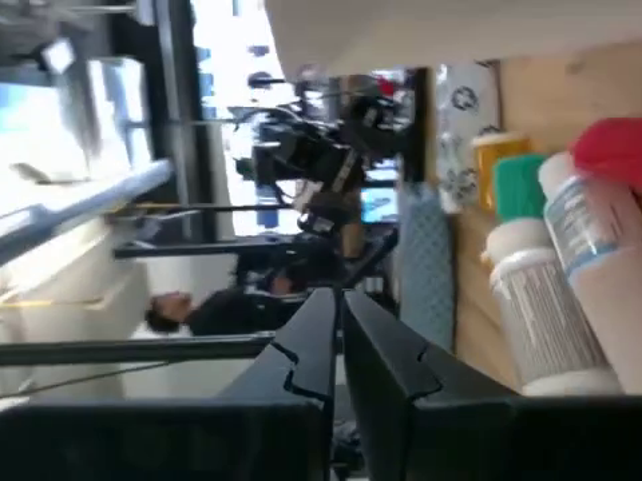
Measured from the camera, the point at [416, 169] is twenty-nine inches away.
When the point at [571, 72] and the point at [189, 187] are compared by distance to the camera, the closer is the point at [571, 72].
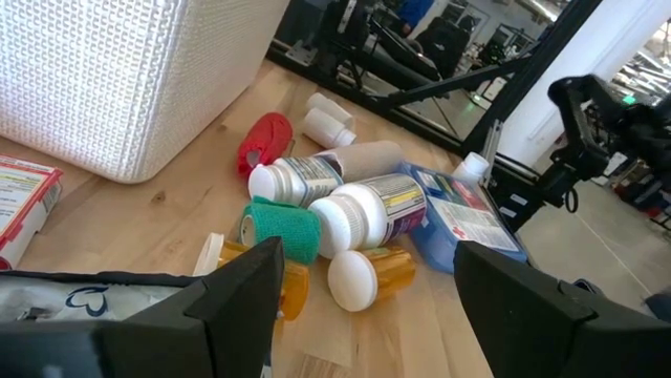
Measured from the camera, the point at [586, 320] is two inches away.
When the point at [177, 165] and the point at [521, 72] are compared by distance to the camera, the closer is the point at [177, 165].
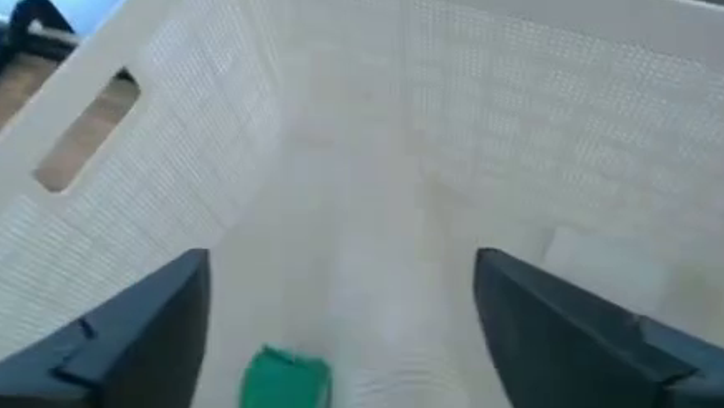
Measured from the camera, the point at [695, 249] is fifteen inches away.
When the point at [307, 131] and the point at [524, 153] are compared by distance to the camera, the closer is the point at [524, 153].
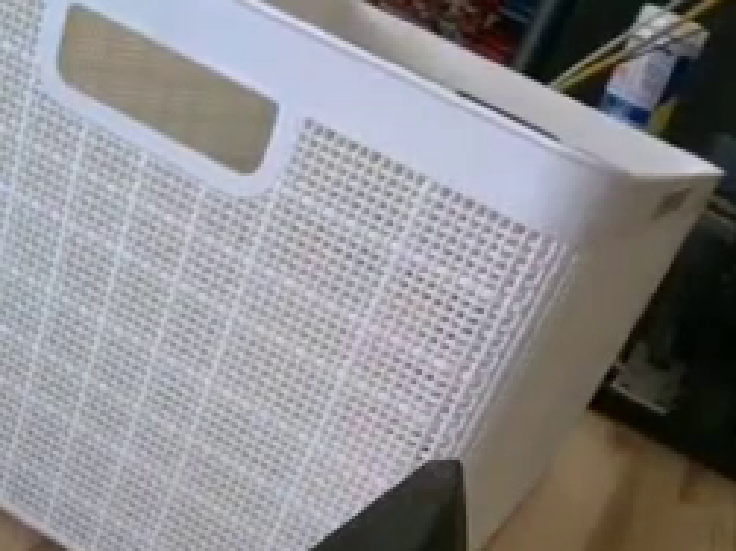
Measured from the camera, the point at [282, 485] is thirteen inches away.
When the point at [637, 86] and the point at [233, 312] are compared by distance to the camera, the closer is the point at [233, 312].
